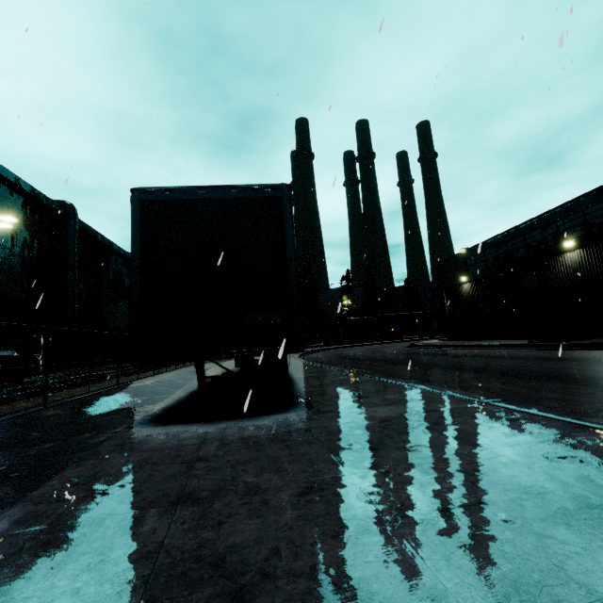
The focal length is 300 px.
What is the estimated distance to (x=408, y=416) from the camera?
3.83 m

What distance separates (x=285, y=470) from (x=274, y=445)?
2.22 ft

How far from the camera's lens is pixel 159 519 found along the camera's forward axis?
1.92 m

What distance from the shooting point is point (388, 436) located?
10.3 feet

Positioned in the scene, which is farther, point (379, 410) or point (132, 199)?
point (132, 199)

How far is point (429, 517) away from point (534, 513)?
57 centimetres

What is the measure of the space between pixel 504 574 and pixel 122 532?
202cm

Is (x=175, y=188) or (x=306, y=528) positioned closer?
(x=306, y=528)

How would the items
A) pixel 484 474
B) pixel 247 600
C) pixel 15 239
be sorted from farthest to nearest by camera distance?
pixel 15 239 > pixel 484 474 > pixel 247 600

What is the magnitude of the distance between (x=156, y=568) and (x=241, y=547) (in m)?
0.41

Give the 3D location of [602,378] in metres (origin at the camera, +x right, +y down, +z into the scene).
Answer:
(6.66, 1.70, 6.67)

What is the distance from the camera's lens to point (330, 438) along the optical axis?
323 centimetres

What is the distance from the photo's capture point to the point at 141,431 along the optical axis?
13.8ft

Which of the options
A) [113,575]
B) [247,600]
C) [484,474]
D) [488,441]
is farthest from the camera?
[488,441]

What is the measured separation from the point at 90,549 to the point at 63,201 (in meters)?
36.7

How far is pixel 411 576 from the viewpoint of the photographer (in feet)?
4.31

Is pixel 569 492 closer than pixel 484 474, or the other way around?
pixel 569 492

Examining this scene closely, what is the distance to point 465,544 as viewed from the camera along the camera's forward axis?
1481 millimetres

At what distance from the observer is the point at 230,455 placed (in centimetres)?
296

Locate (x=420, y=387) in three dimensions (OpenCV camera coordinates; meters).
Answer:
(2.25, 1.63, 5.70)

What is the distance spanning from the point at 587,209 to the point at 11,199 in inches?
1572

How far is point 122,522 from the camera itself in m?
1.92

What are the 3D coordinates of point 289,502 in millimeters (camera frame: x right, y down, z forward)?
(-78, 1334, 1999)
